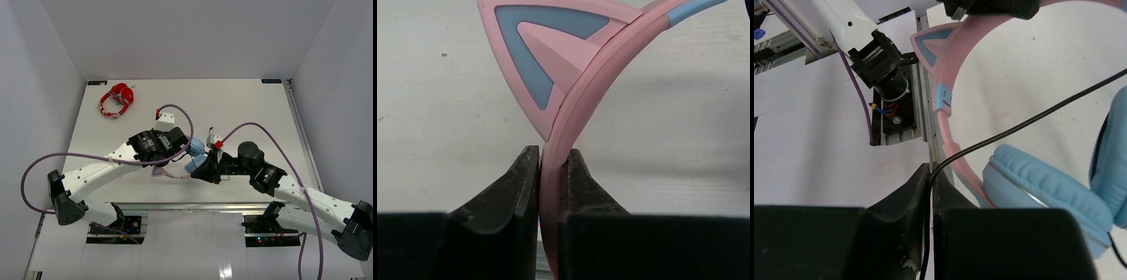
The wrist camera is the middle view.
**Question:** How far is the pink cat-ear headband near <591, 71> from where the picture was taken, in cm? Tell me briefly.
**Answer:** 11.6 cm, roughly.

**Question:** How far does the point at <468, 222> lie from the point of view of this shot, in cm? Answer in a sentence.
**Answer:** The depth is 7.2 cm.

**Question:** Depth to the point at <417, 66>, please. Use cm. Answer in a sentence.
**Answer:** The point at <417, 66> sits about 39.8 cm away.

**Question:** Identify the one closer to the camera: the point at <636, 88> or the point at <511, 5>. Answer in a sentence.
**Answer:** It's the point at <511, 5>.

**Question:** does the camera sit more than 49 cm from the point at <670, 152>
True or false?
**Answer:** false

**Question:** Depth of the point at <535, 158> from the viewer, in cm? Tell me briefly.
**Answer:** Around 12.5 cm.

